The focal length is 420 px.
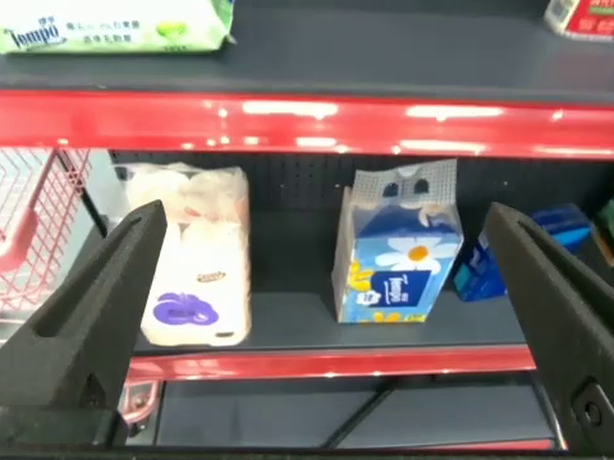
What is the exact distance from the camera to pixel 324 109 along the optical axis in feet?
0.964

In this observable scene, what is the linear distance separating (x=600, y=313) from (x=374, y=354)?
54.1cm

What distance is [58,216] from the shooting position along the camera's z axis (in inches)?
23.35

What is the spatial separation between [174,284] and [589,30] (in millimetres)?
485

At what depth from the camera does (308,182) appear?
2.405 feet

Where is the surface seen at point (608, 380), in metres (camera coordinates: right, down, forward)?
(0.055, 0.027, 0.078)

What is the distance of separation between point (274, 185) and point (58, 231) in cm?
34.1

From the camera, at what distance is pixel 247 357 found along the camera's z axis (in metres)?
0.594

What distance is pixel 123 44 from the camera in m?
0.302

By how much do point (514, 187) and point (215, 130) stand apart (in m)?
0.644

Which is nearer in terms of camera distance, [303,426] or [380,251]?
[380,251]

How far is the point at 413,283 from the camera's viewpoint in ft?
1.820

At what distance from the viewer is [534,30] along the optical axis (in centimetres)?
38.8

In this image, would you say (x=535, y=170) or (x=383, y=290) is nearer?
(x=383, y=290)

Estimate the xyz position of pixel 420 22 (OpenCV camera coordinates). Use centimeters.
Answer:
(10.3, -18.9, 38.6)

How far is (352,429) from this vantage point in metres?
0.888

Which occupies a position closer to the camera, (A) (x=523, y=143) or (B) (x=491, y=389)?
(A) (x=523, y=143)

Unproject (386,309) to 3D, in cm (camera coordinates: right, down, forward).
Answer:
(11.3, 11.3, 60.1)

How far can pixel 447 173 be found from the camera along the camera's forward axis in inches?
19.90

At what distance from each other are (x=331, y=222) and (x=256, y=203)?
5.52 inches

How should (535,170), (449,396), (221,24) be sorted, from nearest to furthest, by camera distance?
(221,24) → (535,170) → (449,396)

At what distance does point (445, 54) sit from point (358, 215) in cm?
21.2

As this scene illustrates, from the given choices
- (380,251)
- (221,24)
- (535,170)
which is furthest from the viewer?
(535,170)
